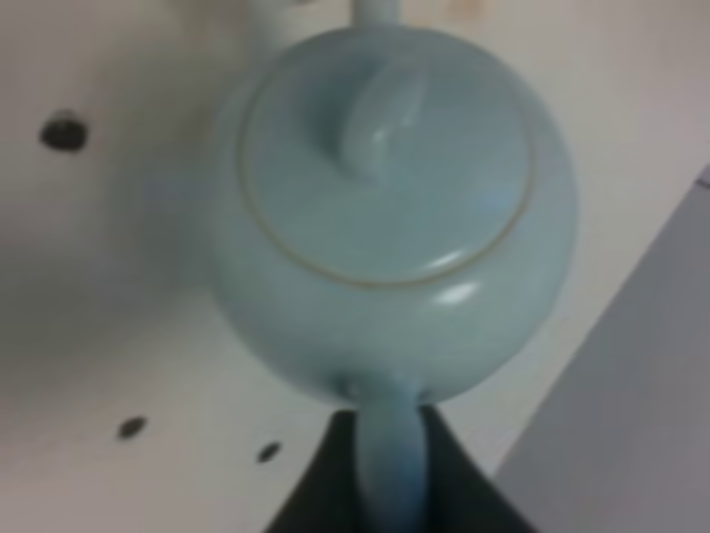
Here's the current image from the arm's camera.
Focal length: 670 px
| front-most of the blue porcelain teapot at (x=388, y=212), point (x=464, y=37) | The blue porcelain teapot at (x=388, y=212) |
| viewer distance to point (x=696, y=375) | 51.1 cm |
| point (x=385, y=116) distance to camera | 10.6 cm |
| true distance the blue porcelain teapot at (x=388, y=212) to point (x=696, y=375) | 48.5 cm |
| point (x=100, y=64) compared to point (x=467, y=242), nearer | Point (x=467, y=242) |
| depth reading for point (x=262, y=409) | 28.6 cm |
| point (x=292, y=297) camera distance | 11.0 cm |
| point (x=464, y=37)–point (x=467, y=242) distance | 16.8 cm |
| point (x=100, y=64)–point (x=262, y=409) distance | 15.8 cm |
